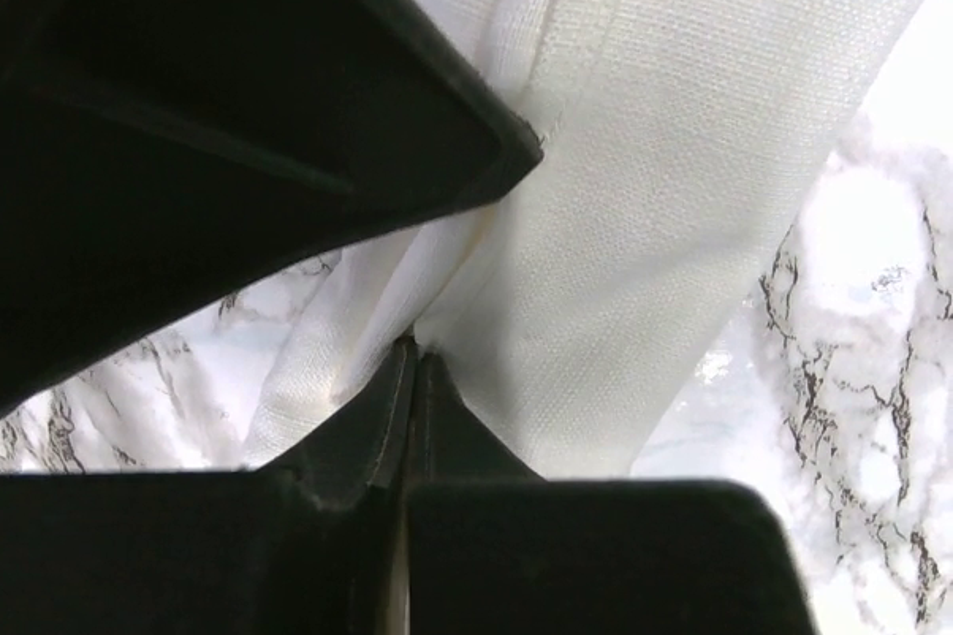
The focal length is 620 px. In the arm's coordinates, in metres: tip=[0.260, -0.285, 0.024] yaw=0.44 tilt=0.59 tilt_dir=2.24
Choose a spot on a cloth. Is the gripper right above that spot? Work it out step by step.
Cloth: at (687, 51)
Spot straight below the gripper: (426, 361)
Offset right in the picture ≈ 0.054 m
Offset up in the picture ≈ 0.071 m
Picture right, in the arm's axes = (cos(yaw), sin(yaw)) = (cos(0.44), sin(0.44)) = (0.905, 0.426)
Picture up, in the arm's axes = (-sin(yaw), cos(yaw)) = (-0.426, 0.905)
Move = offset right * picture right + offset up * picture up = 0.054 * (0.905, 0.426) + 0.071 * (-0.426, 0.905) = (0.019, 0.087) m
New position = tip + move = (0.260, -0.285) + (0.019, 0.087) = (0.279, -0.198) m
Length of the move = sqrt(0.019^2 + 0.087^2) = 0.089 m
Lined up (within 0.02 m)? 0.089 >= 0.02, so no
